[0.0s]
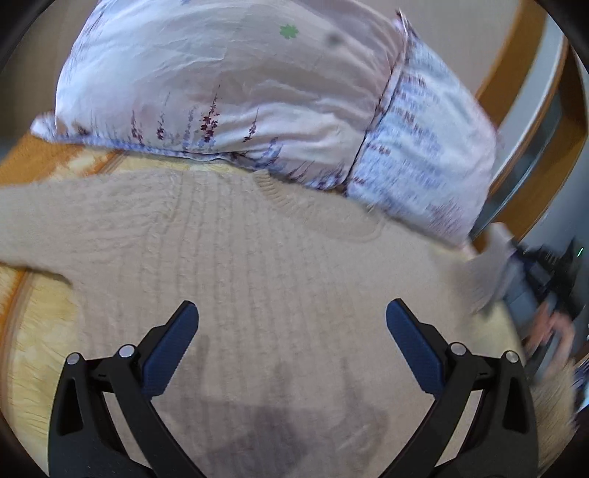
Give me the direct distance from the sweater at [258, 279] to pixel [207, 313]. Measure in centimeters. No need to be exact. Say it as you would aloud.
five centimetres
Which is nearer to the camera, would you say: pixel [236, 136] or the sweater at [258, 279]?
the sweater at [258, 279]
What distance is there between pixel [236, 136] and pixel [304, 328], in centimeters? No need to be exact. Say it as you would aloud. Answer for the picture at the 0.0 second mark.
twenty-three centimetres
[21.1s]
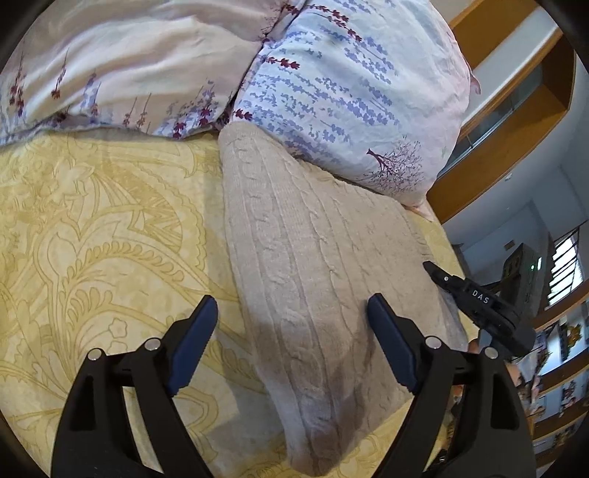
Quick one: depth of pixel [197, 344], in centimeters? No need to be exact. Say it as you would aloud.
eight centimetres
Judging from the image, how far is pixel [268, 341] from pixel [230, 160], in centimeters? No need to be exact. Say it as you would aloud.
thirteen centimetres
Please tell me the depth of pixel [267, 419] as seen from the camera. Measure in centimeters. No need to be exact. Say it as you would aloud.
ten centimetres
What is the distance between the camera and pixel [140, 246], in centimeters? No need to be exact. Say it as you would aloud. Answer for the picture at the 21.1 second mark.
twelve centimetres
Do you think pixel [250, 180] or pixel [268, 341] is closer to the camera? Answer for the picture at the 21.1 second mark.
pixel [268, 341]
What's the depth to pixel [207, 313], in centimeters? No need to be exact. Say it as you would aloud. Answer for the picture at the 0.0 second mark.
fifteen centimetres
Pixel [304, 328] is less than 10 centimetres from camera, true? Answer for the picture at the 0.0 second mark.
nope
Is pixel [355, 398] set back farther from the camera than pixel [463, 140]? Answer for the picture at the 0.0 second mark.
nope
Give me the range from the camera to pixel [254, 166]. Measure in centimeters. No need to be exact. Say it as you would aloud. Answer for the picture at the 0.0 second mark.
thirty centimetres
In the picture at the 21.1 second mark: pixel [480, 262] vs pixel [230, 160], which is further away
pixel [480, 262]
